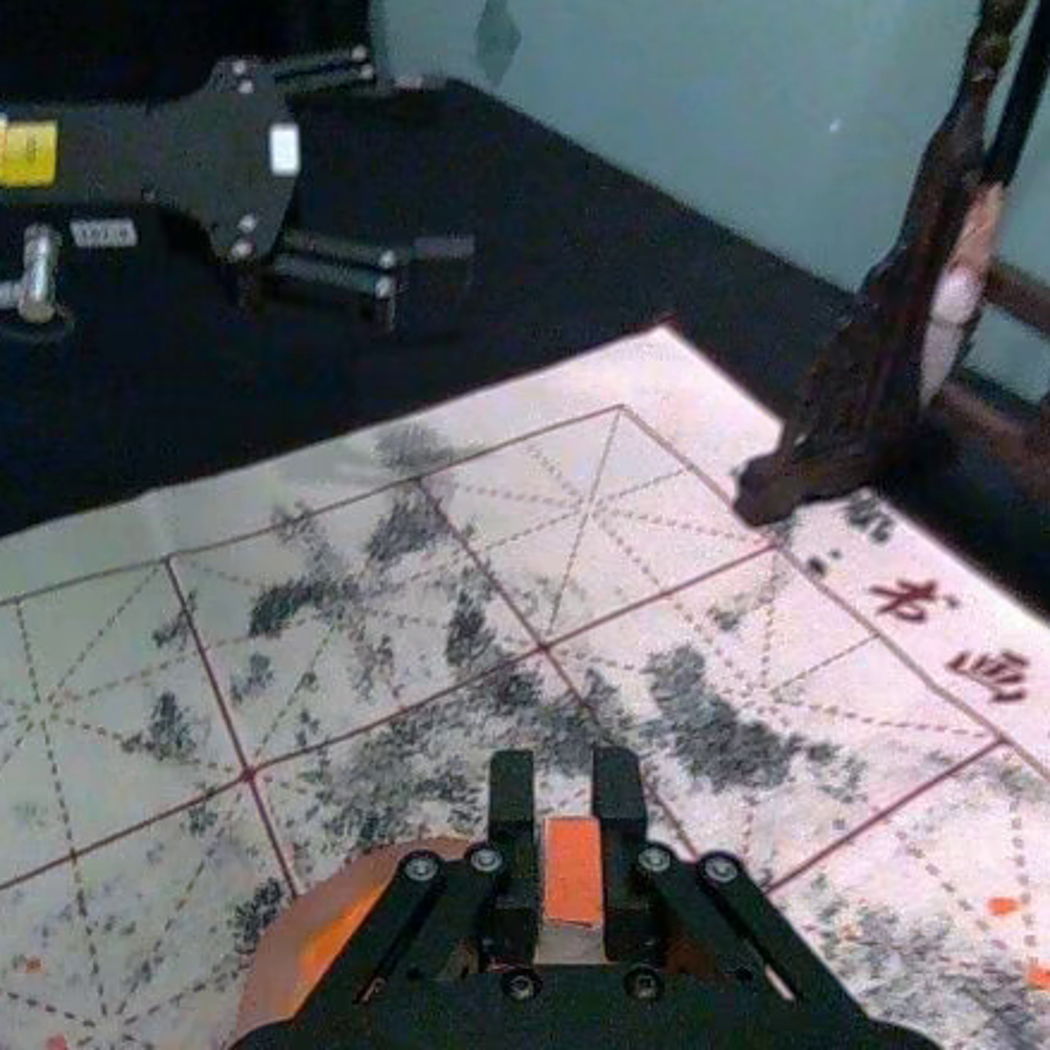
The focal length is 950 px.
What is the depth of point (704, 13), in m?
0.509
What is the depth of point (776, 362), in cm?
43.4
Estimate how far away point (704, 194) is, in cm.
55.3
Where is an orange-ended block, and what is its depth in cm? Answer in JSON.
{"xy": [575, 859], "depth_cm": 15.1}
